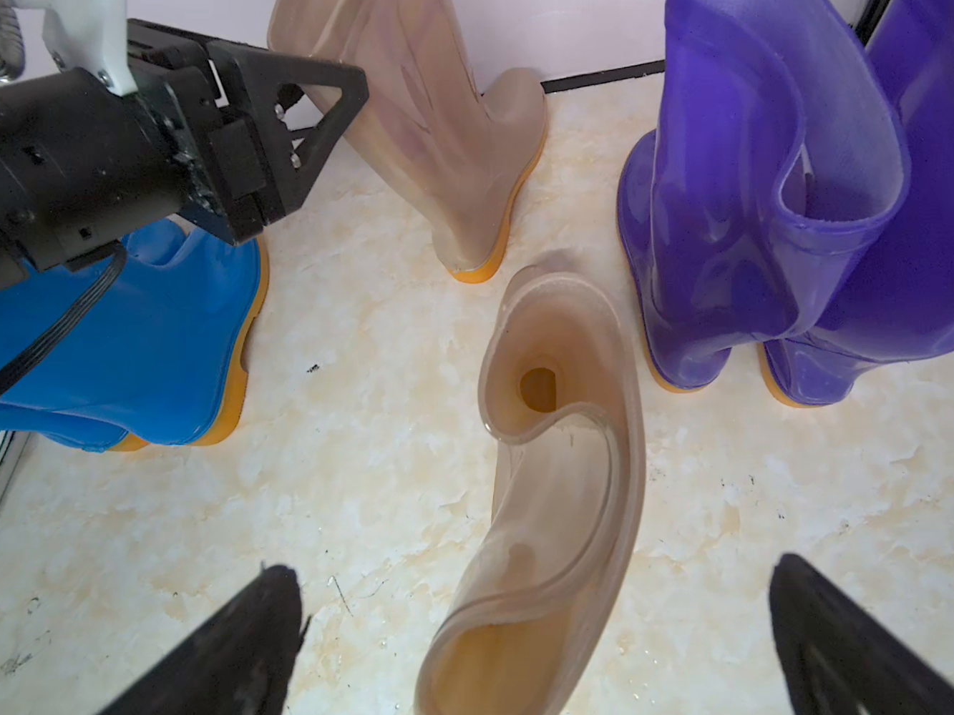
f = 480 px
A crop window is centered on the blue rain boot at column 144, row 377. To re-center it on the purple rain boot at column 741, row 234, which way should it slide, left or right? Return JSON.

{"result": "right"}

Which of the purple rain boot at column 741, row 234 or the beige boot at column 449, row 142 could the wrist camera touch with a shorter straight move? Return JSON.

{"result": "the purple rain boot"}

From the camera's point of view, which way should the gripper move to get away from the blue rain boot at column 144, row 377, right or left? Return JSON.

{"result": "right"}

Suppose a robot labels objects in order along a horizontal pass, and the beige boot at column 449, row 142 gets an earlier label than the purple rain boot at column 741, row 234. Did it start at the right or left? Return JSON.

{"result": "left"}

